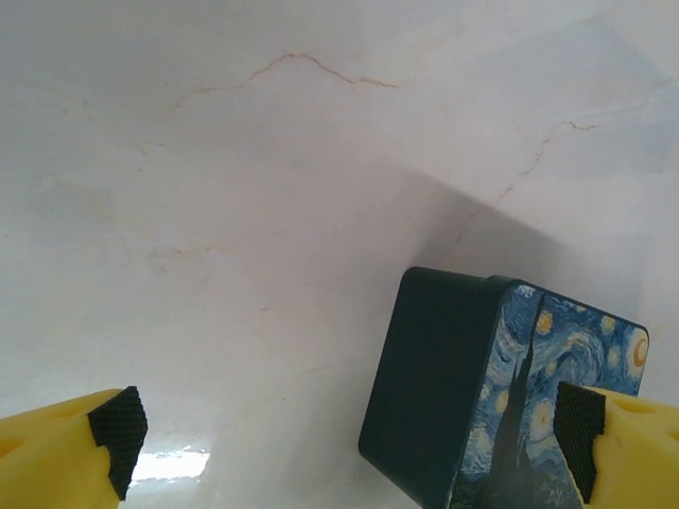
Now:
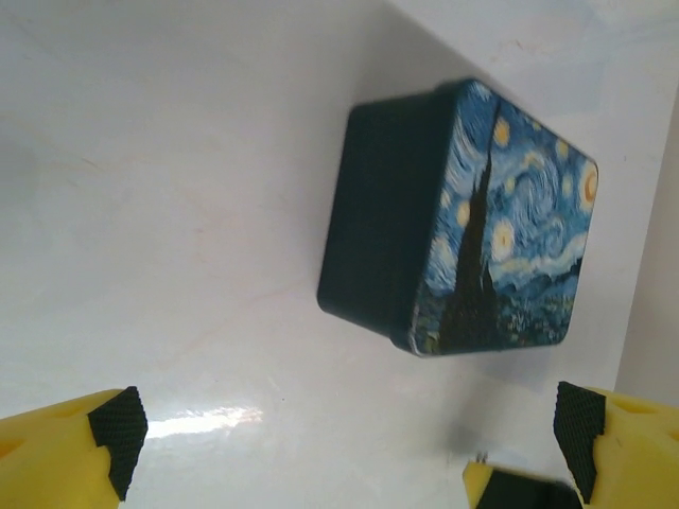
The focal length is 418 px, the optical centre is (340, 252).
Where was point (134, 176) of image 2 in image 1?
[212, 262]
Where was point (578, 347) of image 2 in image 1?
hidden
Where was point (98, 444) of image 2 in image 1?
on the gripper
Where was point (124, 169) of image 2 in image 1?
[204, 255]
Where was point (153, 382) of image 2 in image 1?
[212, 445]
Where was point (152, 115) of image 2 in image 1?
[230, 209]
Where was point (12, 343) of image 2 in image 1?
hidden
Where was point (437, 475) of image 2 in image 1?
out of view
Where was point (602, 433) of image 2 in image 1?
on the gripper
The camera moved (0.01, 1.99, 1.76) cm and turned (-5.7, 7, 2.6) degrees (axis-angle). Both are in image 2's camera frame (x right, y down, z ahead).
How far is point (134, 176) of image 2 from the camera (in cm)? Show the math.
Same point in image 1: (212, 262)
Lens distortion: small
With the camera's turn undone = (212, 262) rotated by (5.7, -7, -2.6) degrees = (153, 227)
Shift in y = 227 - 176 = 51 px
Pixels from centre = 227 - 252 = -25 px
Depth = (focal length * move down - pixels from centre * move ahead) / shift = (418 * 1.99 - (-25) * 1.76) / 51 = (831.82 - (-44)) / 51 = 875.82 / 51 = 17.2 cm
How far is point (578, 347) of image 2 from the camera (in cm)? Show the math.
Same point in image 1: hidden, so can't triangulate
Depth: about 51.4 cm
